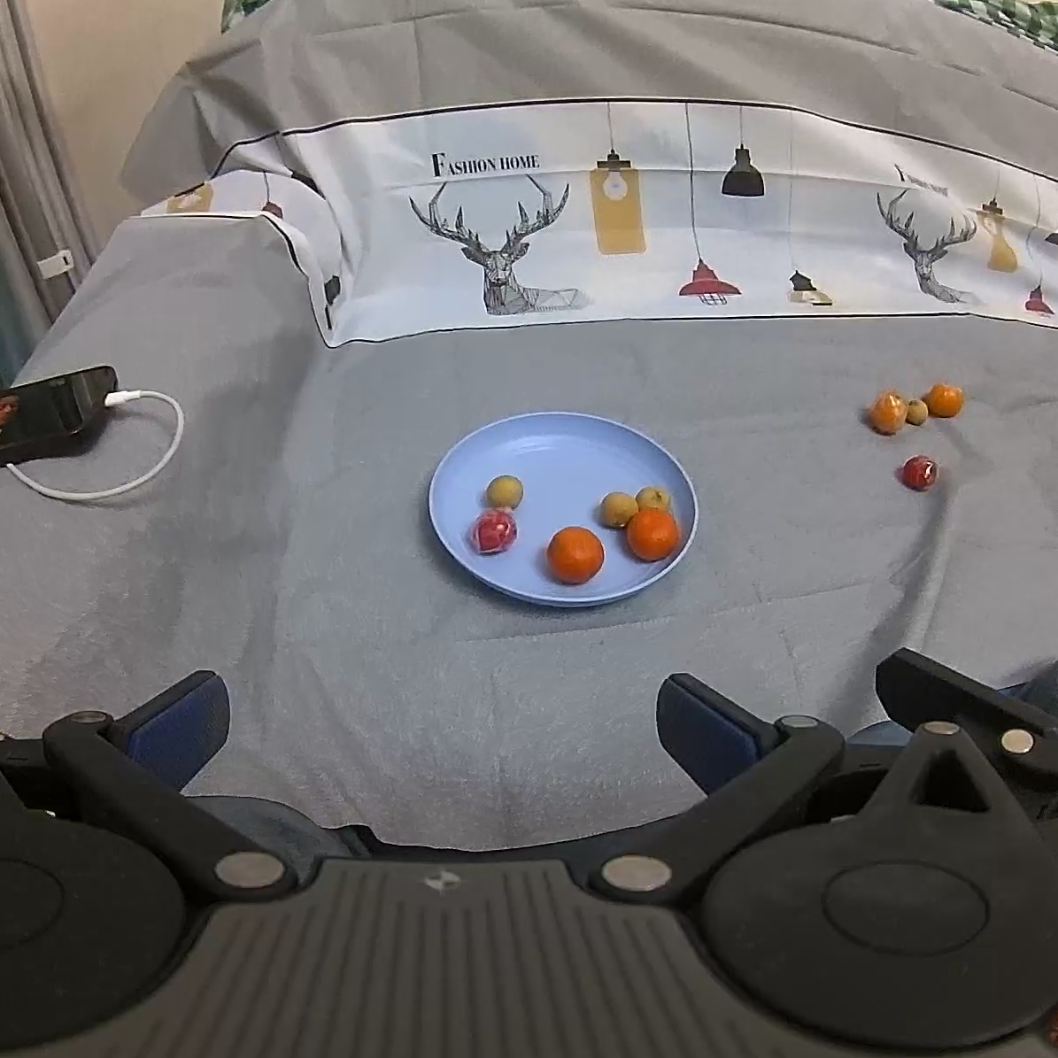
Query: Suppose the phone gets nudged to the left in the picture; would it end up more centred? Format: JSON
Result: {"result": "no"}
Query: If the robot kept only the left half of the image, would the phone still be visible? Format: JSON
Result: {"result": "yes"}
